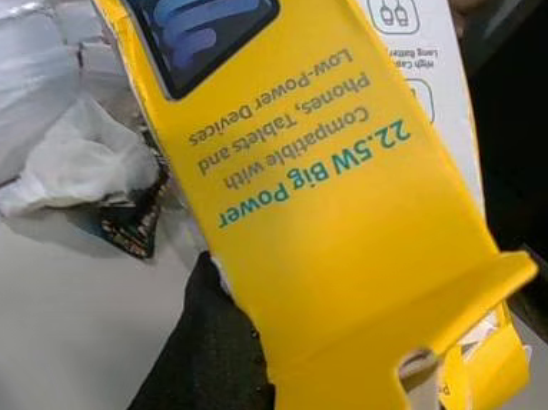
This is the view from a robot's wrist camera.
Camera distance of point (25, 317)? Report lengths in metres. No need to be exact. 0.23 m
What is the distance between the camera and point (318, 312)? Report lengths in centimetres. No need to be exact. 8 cm
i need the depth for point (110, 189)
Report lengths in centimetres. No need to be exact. 28 cm
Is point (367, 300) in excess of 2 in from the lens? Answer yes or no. yes
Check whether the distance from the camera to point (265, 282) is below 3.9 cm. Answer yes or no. no
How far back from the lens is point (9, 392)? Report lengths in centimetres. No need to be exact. 20 cm
